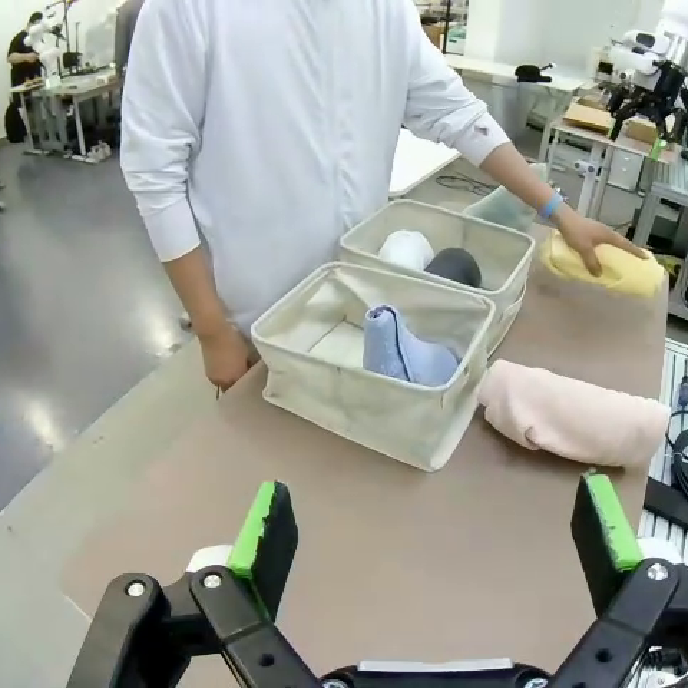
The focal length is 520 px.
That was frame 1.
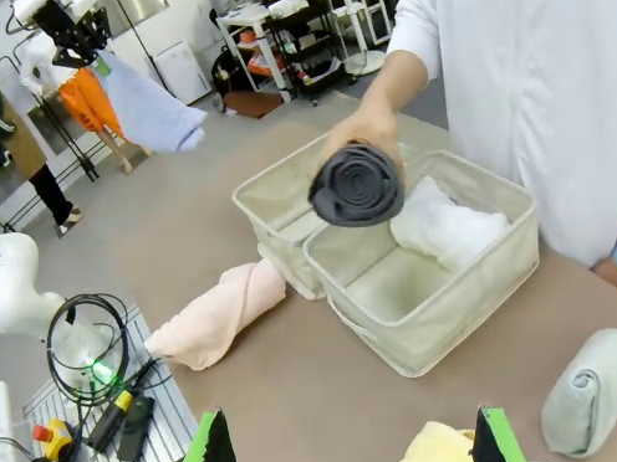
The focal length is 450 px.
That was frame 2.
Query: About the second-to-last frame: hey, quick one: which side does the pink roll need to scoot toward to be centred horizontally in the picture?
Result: Left
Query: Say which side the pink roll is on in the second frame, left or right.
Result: Left
